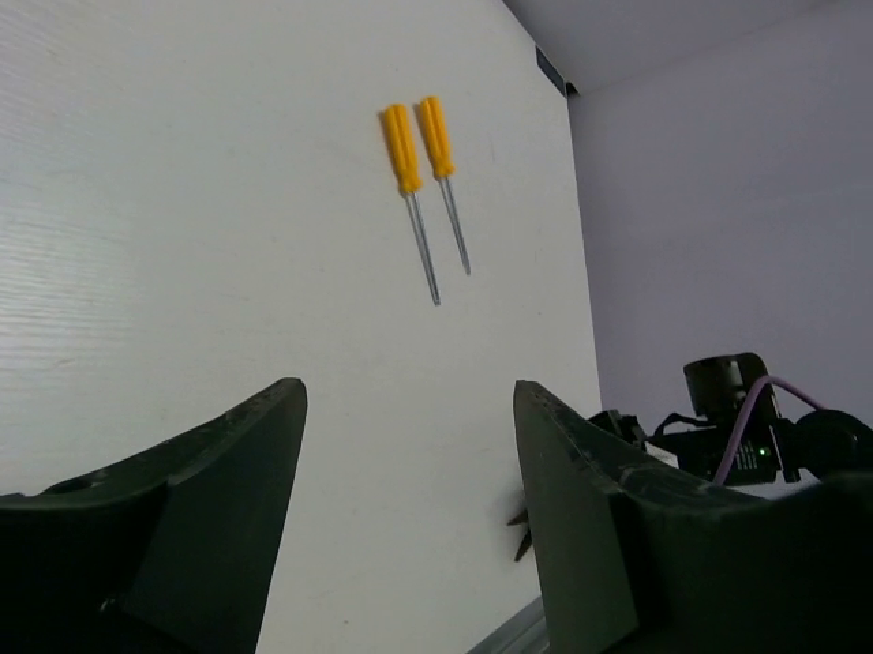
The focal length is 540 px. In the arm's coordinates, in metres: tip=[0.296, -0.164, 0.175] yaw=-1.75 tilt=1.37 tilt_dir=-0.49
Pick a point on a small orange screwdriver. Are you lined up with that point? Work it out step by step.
Small orange screwdriver: at (434, 130)
Where the gripper would land if it went straight down: (118, 431)
Offset right in the picture ≈ 0.205 m
Offset up in the picture ≈ 0.282 m
Picture right, in the arm's axes = (cos(yaw), sin(yaw)) = (cos(-1.75), sin(-1.75)) = (-0.178, -0.984)
Picture up, in the arm's axes = (-sin(yaw), cos(yaw)) = (0.984, -0.178)
Move = offset right · picture right + offset up · picture up = 0.205 · (-0.178, -0.984) + 0.282 · (0.984, -0.178) = (0.241, -0.252) m
Target = tip + move = (0.296, -0.164) + (0.241, -0.252) = (0.537, -0.416) m
Length of the move = √(0.241² + (-0.252)²) = 0.349 m
Lined up (within 0.02 m)? 0.349 ≥ 0.02, so no
